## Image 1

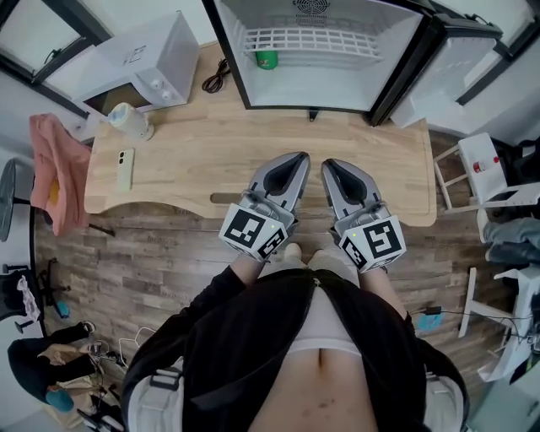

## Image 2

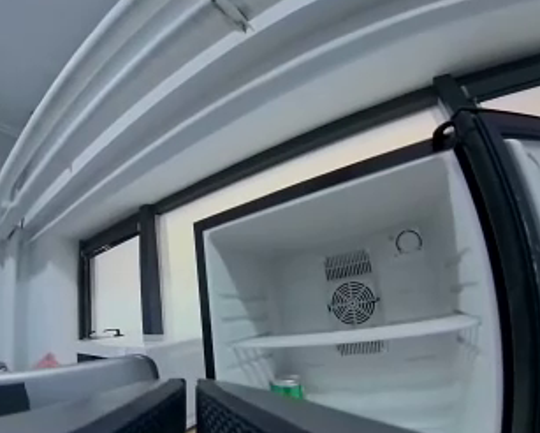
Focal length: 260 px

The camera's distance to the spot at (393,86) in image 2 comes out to 1016 mm.
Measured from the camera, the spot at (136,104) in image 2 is 1048 mm away.
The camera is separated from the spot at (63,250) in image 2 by 1699 mm.
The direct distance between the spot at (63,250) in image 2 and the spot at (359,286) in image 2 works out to 2185 mm.
